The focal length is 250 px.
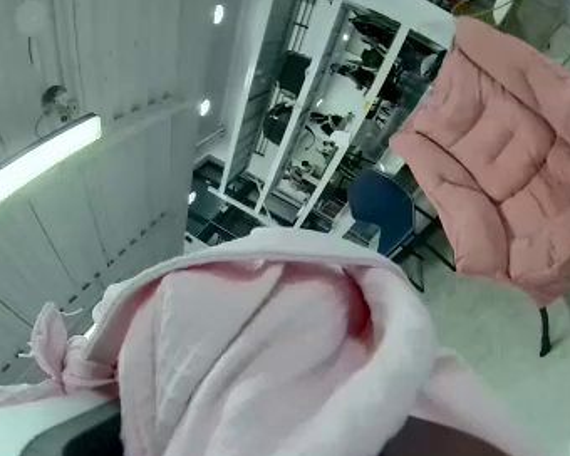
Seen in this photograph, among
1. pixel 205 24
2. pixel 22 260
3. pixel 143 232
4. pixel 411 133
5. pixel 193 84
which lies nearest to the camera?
pixel 411 133

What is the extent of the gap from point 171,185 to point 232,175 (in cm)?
141.0

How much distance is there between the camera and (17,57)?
30.20 inches

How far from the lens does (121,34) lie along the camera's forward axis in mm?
1429

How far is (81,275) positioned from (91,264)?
18.3 centimetres

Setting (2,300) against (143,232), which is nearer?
(2,300)

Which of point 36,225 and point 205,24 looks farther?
point 205,24

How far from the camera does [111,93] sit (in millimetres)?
1642

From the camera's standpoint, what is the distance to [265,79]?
2006 millimetres

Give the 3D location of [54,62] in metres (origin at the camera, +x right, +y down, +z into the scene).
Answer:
(-1.337, -1.122, 1.025)

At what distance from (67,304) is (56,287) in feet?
1.464

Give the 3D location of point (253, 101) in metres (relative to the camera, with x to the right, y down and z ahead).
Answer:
(-0.214, -1.044, 2.002)

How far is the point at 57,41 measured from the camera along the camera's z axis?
971 millimetres

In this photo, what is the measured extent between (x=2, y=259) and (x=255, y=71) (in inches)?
94.75

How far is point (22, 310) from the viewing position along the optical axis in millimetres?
1455

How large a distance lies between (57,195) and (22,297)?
1.062 metres

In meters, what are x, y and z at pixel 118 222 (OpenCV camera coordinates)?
(-1.917, -0.109, 2.521)

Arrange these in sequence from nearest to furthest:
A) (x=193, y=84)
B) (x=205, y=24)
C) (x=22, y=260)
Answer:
1. (x=22, y=260)
2. (x=205, y=24)
3. (x=193, y=84)

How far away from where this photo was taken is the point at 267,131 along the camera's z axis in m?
2.209

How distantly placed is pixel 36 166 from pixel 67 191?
780 mm

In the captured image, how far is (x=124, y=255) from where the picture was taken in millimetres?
2936

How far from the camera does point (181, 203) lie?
3615mm

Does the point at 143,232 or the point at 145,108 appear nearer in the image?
the point at 145,108
